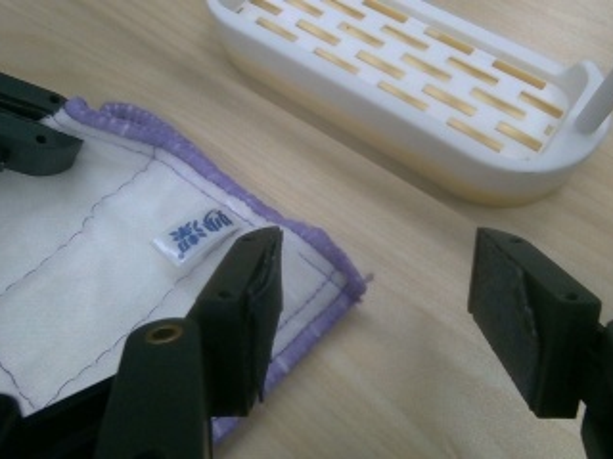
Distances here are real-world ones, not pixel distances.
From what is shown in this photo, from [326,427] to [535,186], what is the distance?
10.4cm

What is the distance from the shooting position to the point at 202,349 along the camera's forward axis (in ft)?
0.213

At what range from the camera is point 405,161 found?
0.157 meters

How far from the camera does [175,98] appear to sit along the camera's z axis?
0.607ft

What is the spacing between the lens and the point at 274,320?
0.288 feet

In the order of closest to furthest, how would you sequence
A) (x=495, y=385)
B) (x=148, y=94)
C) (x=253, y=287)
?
1. (x=253, y=287)
2. (x=495, y=385)
3. (x=148, y=94)

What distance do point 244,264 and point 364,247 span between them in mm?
75

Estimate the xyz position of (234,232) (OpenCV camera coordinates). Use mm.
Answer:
(-24, 1, 146)

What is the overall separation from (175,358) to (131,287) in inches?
3.75

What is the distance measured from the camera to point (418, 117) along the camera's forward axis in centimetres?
14.0

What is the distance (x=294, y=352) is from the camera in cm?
13.3

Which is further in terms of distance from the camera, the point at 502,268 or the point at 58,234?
the point at 58,234

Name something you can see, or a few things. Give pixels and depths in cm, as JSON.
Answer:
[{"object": "cloth", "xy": [77, 259], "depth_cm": 15.3}, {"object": "rack", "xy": [412, 87], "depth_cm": 16.0}, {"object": "small blue-lettered label", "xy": [194, 234], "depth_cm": 14.7}]

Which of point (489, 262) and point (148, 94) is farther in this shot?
point (148, 94)

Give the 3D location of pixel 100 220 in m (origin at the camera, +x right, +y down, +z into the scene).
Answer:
(-0.075, -0.003, 0.157)

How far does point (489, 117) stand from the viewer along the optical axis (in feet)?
0.496

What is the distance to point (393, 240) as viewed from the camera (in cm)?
14.9

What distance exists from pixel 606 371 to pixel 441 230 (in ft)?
0.299
